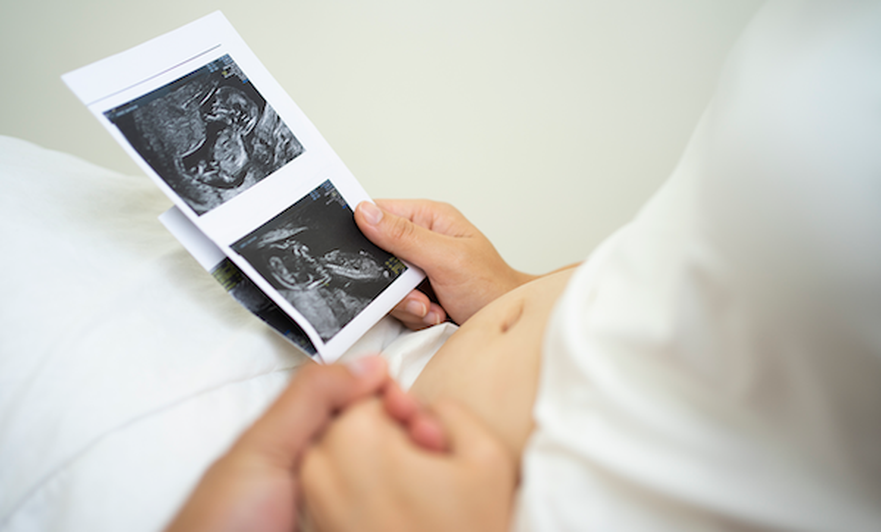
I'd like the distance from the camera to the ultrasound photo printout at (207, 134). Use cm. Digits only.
28.5
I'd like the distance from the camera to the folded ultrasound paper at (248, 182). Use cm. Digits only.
29.1
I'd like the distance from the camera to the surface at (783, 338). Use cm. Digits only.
18.2
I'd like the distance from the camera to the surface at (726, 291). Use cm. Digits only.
18.6
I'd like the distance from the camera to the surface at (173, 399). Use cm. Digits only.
24.1
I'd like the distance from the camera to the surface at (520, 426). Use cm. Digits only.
22.0
